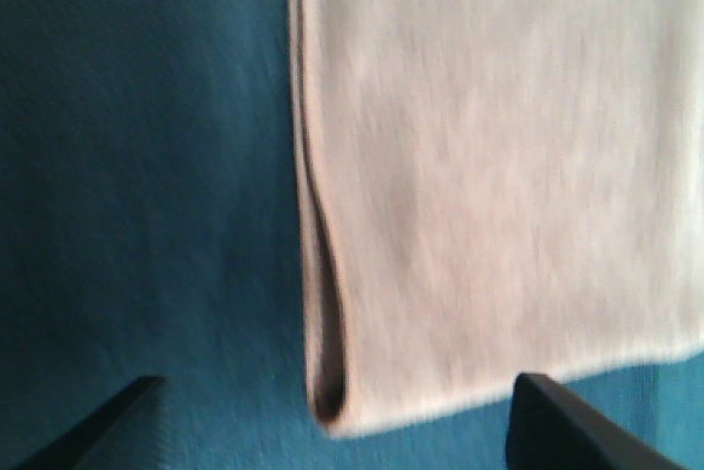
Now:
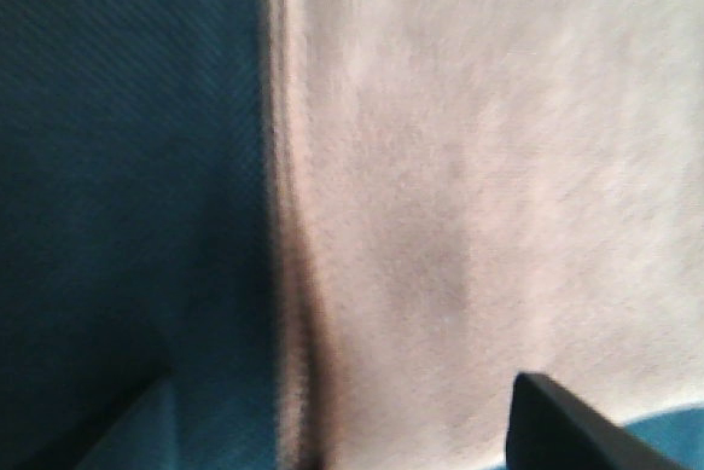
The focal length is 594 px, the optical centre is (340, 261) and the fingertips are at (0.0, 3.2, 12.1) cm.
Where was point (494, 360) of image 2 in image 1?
[474, 314]
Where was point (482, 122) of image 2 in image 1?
[463, 115]
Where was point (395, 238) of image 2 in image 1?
[392, 213]
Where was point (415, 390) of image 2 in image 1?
[412, 335]
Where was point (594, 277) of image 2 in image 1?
[558, 249]
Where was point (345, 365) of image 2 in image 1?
[355, 314]
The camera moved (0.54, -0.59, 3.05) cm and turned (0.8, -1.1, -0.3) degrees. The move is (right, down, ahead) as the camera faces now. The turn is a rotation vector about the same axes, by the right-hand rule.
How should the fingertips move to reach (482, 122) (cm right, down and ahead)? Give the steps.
Same point in image 1: (463, 115)
Lens distortion: small
Corrected for the turn = (463, 115) rotated by (-0.8, 1.1, 0.3) degrees = (475, 124)
Disparity in x = 475 − 482 = -7 px, too small to triangulate
Depth by eye ≈ 14.5 cm
Right of the camera = (x − centre x) × depth / focal length = (482 − 340) × 14.5 / 594 = 3.5 cm
Down from the camera = (y − centre y) × depth / focal length = (122 − 261) × 14.5 / 594 = -3.4 cm
Offset = (right, down, depth) − fingertips = (3.5, -3.4, 14.5) − (0.0, 3.2, 12.1) = (3.5, -6.6, 2.4) cm
Between the fingers? no
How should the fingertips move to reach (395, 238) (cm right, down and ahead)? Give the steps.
Same point in image 1: (392, 213)
Lens distortion: small
Corrected for the turn = (392, 213) rotated by (-0.8, 1.1, 0.3) degrees = (404, 222)
Disparity in y = 222 − 238 = -16 px
Pixels from centre = 222 − 261 = -39 px
Depth = (focal length × move down − pixels from centre × move ahead) / disparity = (594 × (-0.59) − (-39) × 3.05) / (-16) = (-350.46 − (-118.95)) / (-16) = -231.51 / (-16) = 14.5 cm
Right of the camera = (x − centre x) × depth / focal length = (395 − 340) × 14.5 / 594 = 1.3 cm
Down from the camera = (y − centre y) × depth / focal length = (238 − 261) × 14.5 / 594 = -0.6 cm
Offset = (right, down, depth) − fingertips = (1.3, -0.6, 14.5) − (0.0, 3.2, 12.1) = (1.3, -3.8, 2.4) cm
Between the fingers? no
